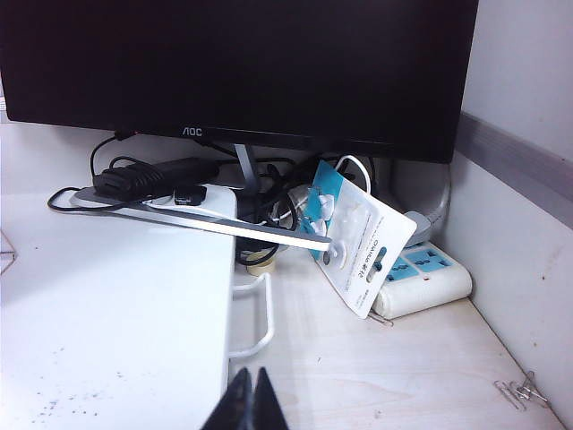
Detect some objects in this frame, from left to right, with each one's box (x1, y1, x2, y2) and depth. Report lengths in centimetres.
- black computer monitor: [0, 0, 477, 162]; 37.9 cm
- black power adapter: [93, 157, 219, 202]; 46.0 cm
- black cable: [235, 244, 278, 266]; 44.1 cm
- beige tape roll: [246, 251, 276, 276]; 45.0 cm
- black cable: [285, 194, 298, 231]; 52.3 cm
- white blister package: [302, 161, 416, 318]; 38.8 cm
- white power strip: [372, 242, 472, 320]; 38.5 cm
- white plug: [404, 211, 432, 247]; 42.9 cm
- silver paper clip: [493, 381, 526, 411]; 30.8 cm

